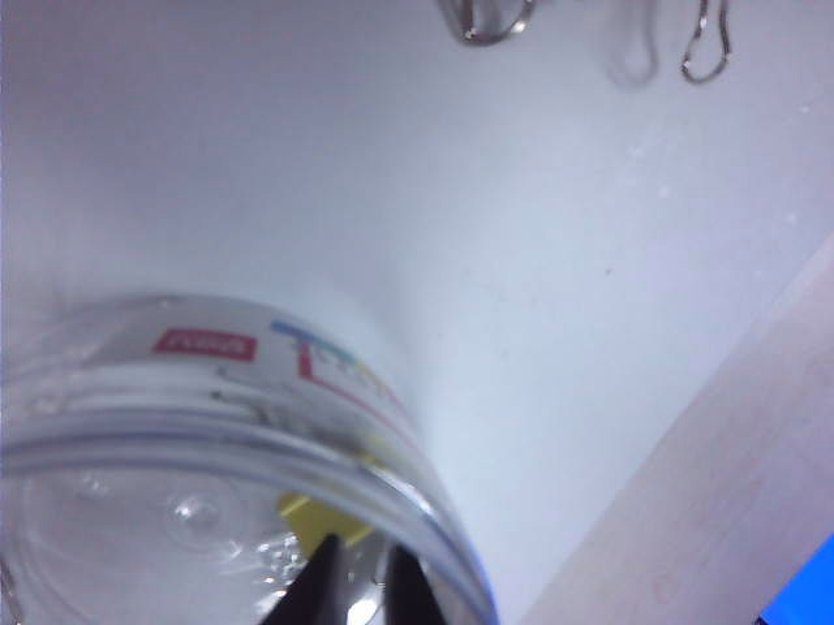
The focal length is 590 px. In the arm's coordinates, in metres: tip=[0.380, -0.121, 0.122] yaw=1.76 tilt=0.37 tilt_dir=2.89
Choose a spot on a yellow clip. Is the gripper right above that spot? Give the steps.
Yellow clip: pixel (316, 517)
Where the gripper would land: (360, 466)
Error right in the picture ≈ -0.010 m
Error up in the picture ≈ -0.014 m
Picture right, in the arm's axes = (cos(yaw), sin(yaw)) = (cos(1.76), sin(1.76)) = (-0.188, 0.982)
Picture up, in the arm's axes = (-sin(yaw), cos(yaw)) = (-0.982, -0.188)
Move = error right * picture right + error up * picture up = -0.010 * (-0.188, 0.982) + (-0.014) * (-0.982, -0.188) = (0.016, -0.007) m
Goal = tip + move = (0.380, -0.121) + (0.016, -0.007) = (0.396, -0.128) m
Distance to move = sqrt(0.016^2 + (-0.007)^2) = 0.017 m
Lined up (within 0.02 m)? 0.017 < 0.02, so yes
